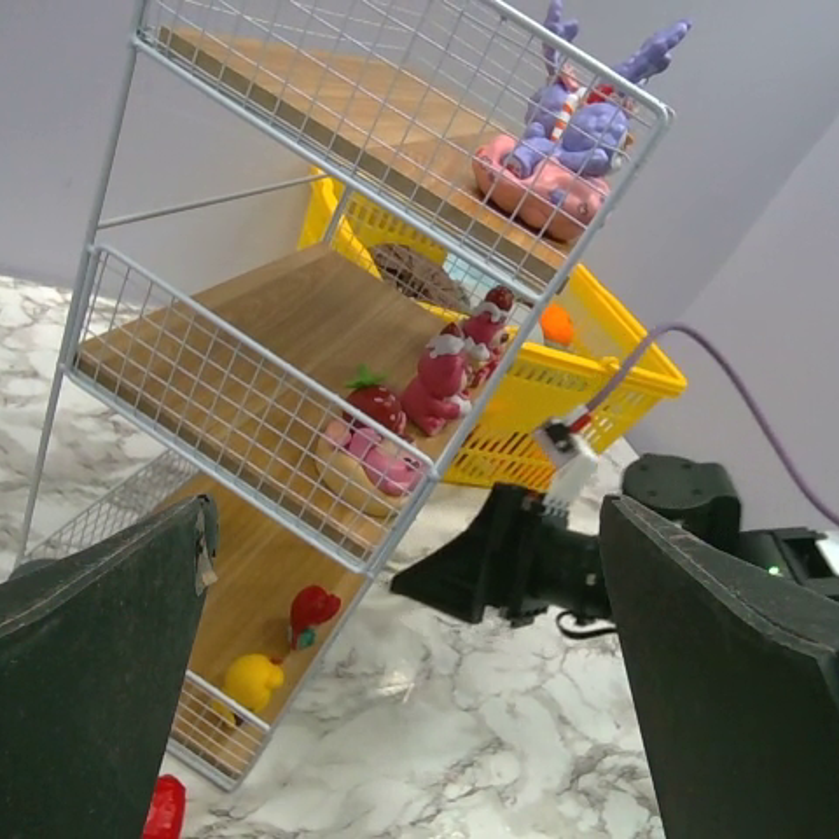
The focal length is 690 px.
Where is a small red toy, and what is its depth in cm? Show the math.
Location: (315, 603)
Edge pixels: (290, 636), (327, 590)
Size in the image = sqrt((327 - 290)**2 + (636 - 590)**2) = 59 px
Physical size ~ 4.8 cm
Distance from the camera = focal length * physical size / size in the image = 690 * 4.8 / 59 = 56.1 cm
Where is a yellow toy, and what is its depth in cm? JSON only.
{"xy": [252, 677], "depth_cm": 46.4}
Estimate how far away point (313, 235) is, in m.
0.80
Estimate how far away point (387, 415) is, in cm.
35.5
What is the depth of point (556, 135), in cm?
28.6
